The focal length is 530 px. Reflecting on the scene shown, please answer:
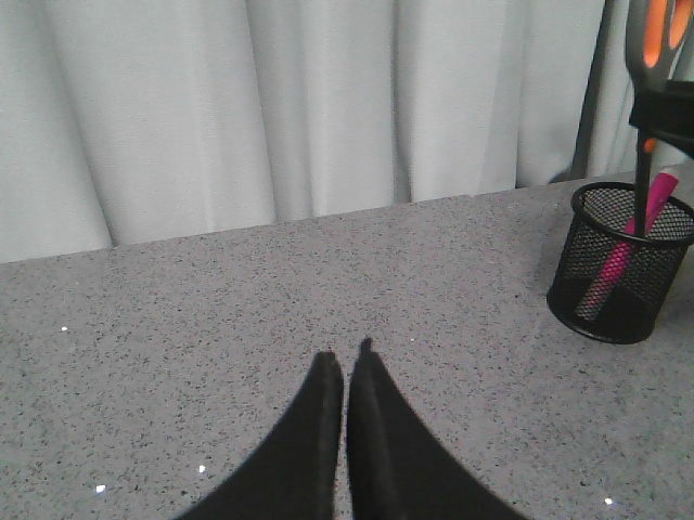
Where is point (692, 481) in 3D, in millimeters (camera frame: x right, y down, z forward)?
(203, 143, 316)

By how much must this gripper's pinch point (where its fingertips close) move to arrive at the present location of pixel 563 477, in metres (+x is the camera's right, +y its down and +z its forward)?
(0.128, 0.108, 0.203)

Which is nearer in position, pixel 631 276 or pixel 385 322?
pixel 631 276

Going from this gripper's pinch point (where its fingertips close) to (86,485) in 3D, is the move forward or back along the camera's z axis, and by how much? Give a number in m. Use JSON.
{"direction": "forward", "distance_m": 0.195}

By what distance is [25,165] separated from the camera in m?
0.448

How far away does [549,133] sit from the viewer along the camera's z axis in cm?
64.2

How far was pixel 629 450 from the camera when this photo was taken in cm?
33.5

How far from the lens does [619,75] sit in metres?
0.601

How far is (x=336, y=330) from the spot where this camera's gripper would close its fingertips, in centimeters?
30.6

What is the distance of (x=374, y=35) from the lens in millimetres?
496

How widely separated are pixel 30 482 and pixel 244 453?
12.2 centimetres

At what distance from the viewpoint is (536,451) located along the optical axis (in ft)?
1.096

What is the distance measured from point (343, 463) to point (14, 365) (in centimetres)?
37.3

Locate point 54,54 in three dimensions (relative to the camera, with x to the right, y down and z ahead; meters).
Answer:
(-0.237, -0.149, 0.437)

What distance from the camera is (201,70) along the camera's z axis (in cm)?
43.6

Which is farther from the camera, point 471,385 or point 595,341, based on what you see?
point 595,341

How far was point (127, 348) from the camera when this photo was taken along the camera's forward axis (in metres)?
0.401

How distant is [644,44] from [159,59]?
360 millimetres

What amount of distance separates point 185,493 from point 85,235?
287 mm

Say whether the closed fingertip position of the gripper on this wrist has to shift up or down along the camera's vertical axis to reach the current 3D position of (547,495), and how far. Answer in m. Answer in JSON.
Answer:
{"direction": "down", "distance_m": 0.115}

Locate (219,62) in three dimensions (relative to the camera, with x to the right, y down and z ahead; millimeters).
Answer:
(-105, -144, 438)

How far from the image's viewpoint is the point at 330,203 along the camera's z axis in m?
0.569

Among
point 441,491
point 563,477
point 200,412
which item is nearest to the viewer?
point 441,491

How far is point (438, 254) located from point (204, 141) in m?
0.239

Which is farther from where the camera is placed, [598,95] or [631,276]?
[598,95]

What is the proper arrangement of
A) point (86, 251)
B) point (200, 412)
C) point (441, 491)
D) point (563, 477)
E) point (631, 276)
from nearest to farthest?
1. point (441, 491)
2. point (563, 477)
3. point (200, 412)
4. point (631, 276)
5. point (86, 251)

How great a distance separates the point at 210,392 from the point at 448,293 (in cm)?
21.2
